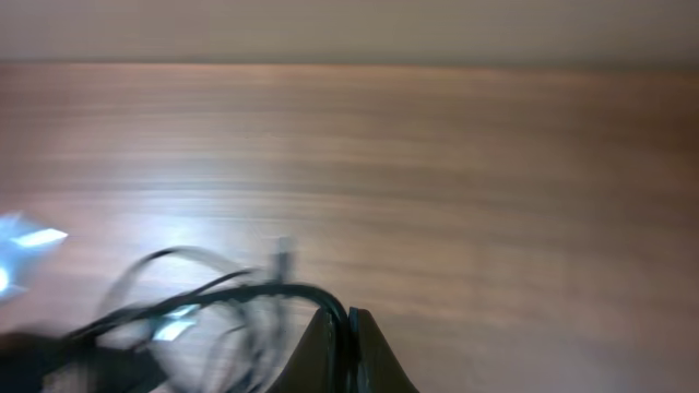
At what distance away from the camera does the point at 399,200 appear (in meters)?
0.501

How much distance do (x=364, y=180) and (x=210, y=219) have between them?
233 millimetres

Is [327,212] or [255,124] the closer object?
[327,212]

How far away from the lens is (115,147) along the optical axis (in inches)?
23.13

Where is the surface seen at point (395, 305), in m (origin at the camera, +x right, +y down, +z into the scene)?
(0.063, 0.140, 0.449)

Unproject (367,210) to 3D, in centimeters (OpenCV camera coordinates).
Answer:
(3.0, 2.1, 50.1)

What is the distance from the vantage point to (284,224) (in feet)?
1.660

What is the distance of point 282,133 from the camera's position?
0.564m

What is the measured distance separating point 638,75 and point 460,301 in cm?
44.9

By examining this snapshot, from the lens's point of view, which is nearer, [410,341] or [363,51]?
[410,341]

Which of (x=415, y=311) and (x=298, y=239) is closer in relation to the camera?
(x=415, y=311)

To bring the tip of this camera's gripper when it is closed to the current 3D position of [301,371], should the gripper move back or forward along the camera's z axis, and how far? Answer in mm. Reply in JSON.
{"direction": "back", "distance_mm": 33}

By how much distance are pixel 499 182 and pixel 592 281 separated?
16.5 centimetres

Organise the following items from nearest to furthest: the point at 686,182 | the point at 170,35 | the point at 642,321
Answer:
the point at 642,321, the point at 686,182, the point at 170,35

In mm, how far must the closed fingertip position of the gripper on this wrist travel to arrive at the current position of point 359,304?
375

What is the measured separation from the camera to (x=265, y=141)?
0.561 metres

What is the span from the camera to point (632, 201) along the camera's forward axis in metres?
0.467

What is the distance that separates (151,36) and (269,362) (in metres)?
0.549

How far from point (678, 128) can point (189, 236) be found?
71.7 centimetres

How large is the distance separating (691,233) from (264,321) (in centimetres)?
55.4

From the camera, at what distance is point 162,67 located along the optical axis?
645mm

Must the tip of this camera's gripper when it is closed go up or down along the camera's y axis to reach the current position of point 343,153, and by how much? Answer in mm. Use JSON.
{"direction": "up", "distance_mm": 98}

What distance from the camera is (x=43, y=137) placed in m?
0.613

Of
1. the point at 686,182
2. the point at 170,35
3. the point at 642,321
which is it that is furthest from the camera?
the point at 170,35

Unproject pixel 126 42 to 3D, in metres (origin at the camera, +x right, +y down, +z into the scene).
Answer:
(-0.381, -0.265, 0.607)

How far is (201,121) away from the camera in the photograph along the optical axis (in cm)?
58.9

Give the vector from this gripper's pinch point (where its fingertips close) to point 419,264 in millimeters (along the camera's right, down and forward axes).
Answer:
(97, 56, 370)
